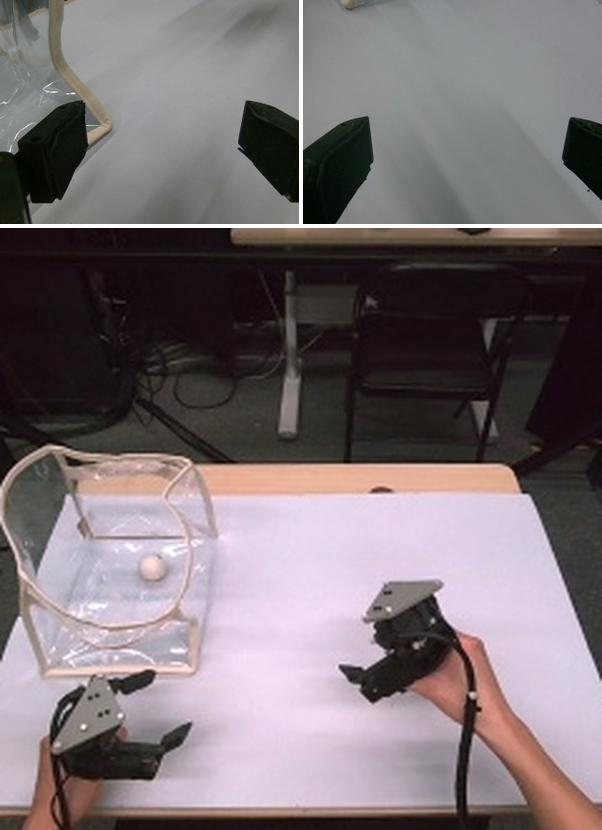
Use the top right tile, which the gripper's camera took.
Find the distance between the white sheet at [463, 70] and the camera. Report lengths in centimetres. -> approx. 22.1 cm
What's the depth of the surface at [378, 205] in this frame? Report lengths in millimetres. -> approx. 155 mm
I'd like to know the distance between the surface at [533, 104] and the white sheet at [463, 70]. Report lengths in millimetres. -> approx. 82 mm
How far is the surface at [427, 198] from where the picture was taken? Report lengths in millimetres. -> approx. 162 mm
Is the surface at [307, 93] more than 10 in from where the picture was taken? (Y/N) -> N
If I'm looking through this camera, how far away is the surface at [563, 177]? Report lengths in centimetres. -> approx. 18.4 cm
